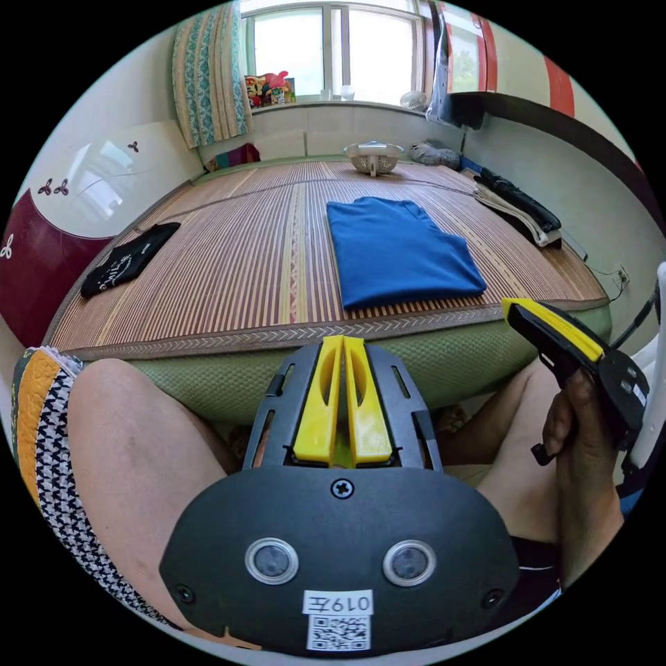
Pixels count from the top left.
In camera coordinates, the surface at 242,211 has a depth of 65.1 centimeters.
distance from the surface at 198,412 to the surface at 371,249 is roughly 55.0 centimeters
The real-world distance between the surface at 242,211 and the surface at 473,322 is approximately 89.9 centimeters.
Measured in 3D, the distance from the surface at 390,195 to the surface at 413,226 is 38.0 centimeters.
